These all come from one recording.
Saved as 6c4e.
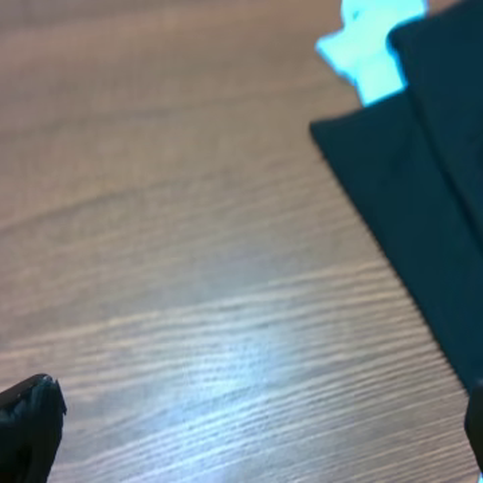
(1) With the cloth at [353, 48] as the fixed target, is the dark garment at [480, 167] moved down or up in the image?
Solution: up
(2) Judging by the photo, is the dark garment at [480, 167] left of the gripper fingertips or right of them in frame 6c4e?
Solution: right
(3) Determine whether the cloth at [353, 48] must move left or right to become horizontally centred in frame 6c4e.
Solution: left
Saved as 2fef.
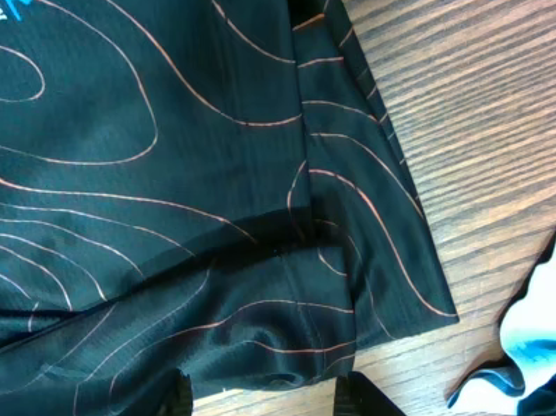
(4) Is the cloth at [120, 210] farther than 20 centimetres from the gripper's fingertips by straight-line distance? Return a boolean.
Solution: false
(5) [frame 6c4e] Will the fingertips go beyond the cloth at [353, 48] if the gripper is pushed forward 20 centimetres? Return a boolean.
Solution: false
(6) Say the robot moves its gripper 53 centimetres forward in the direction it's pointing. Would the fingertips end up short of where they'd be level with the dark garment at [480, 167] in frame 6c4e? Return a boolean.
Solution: false
